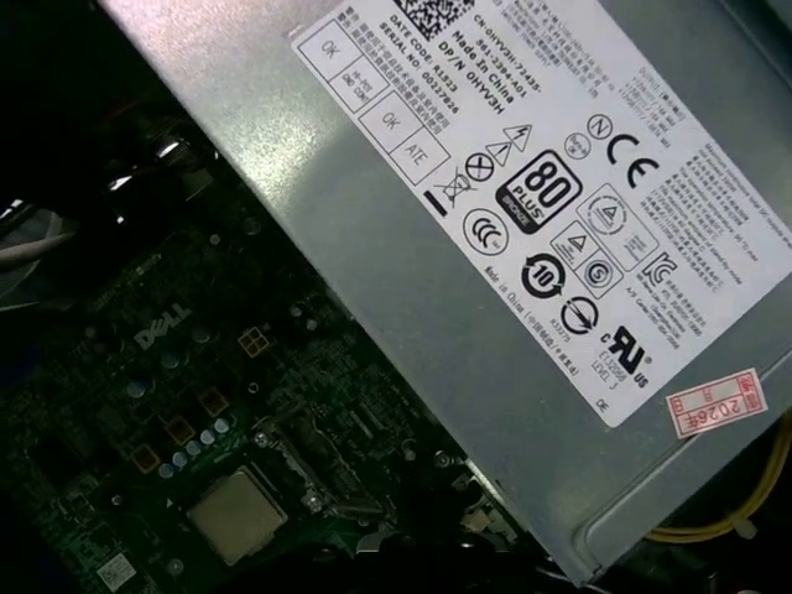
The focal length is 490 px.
- I'm about to grab the cpu near (234, 515). How wide is it?
(A) 6 centimetres
(B) 9 centimetres
(C) 3 centimetres
(D) 2 centimetres
- (C) 3 centimetres
- Now determine: the power supply near (494, 248) or the cpu near (234, 515), which is farther from the camera?
(A) the cpu
(B) the power supply
- (A) the cpu
